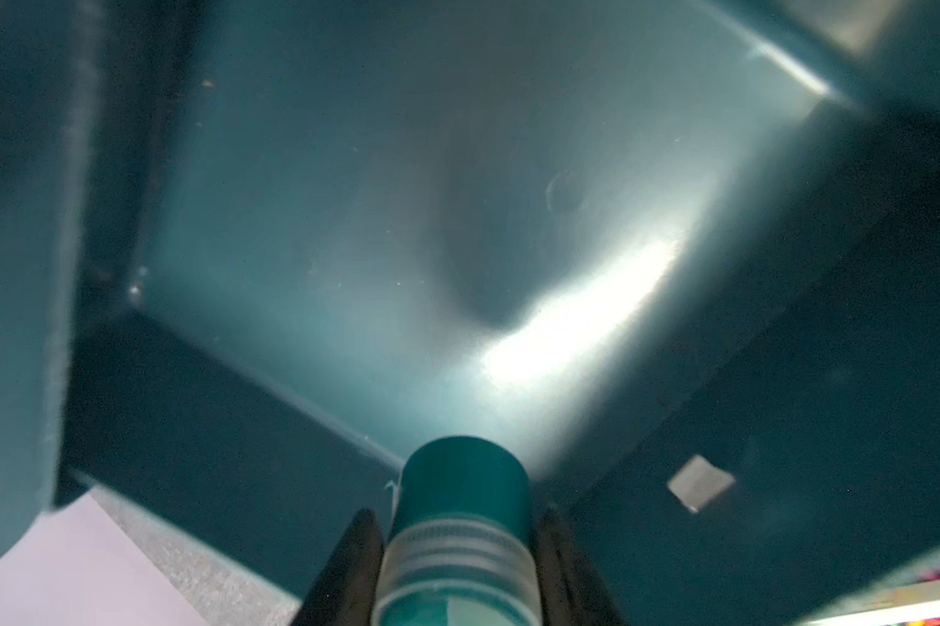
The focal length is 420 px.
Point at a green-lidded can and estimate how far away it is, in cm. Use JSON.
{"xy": [459, 599], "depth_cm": 6.5}
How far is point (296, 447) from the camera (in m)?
0.16
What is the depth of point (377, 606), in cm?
6.9
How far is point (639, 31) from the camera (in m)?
0.10
